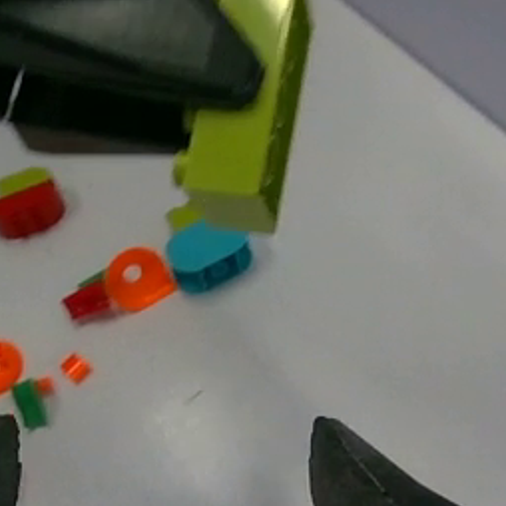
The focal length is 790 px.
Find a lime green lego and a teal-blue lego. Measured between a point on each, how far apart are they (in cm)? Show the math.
Lime green lego: at (234, 168), depth ≈ 19.0 cm
Teal-blue lego: at (206, 257), depth ≈ 55.8 cm
Offset in the image plane ≈ 1.6 cm
Depth offset = 55.8 - 19.0 = 36.8 cm
Straight-line distance = √(offset in the image plane² + depth offset²) = √(1.6² + 36.8²) = 36.8 cm
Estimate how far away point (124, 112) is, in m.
0.230
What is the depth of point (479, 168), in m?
0.592
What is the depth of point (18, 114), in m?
0.235
